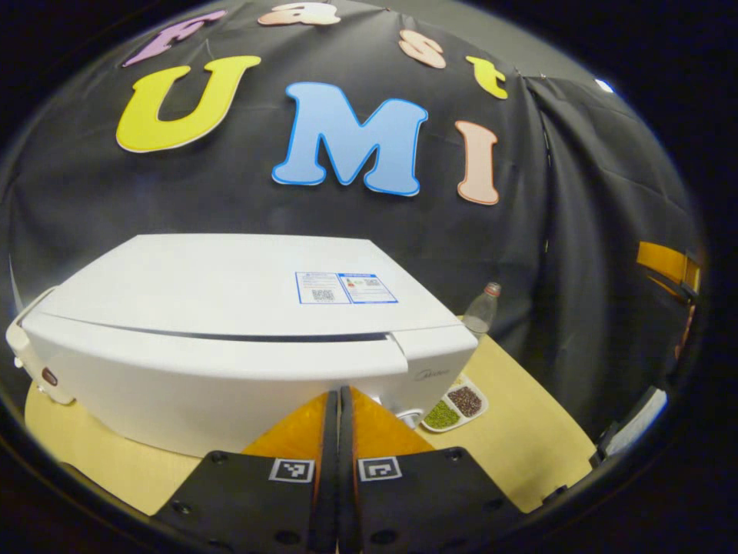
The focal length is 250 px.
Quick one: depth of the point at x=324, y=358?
13.4cm, roughly.
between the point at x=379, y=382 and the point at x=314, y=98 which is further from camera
Looks like the point at x=314, y=98.
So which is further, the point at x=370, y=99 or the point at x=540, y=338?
My answer is the point at x=540, y=338.
